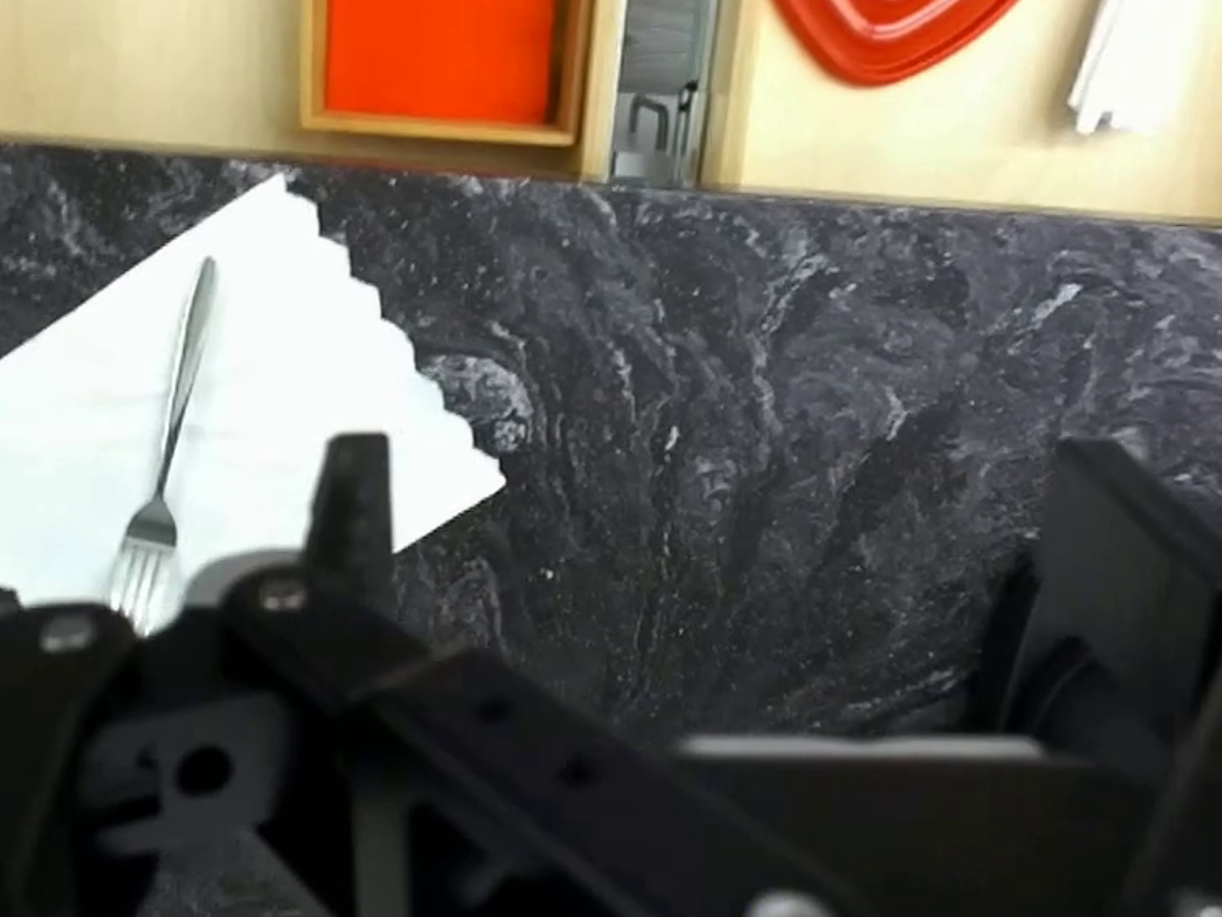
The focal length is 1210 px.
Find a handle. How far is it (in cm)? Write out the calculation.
Location: (203, 280)
Edges: (161, 495), (208, 258)
Apparent size = √((208 - 161)² + (495 - 258)²) = 242 px
Real size ≈ 12.2 cm
Depth = focal length · real size / apparent size = 1210 · 12.2 / 242 = 61.0 cm
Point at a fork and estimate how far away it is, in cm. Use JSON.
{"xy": [152, 532], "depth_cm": 60.5}
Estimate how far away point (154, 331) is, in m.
0.583
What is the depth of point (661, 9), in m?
0.733
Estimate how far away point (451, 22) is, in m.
0.688
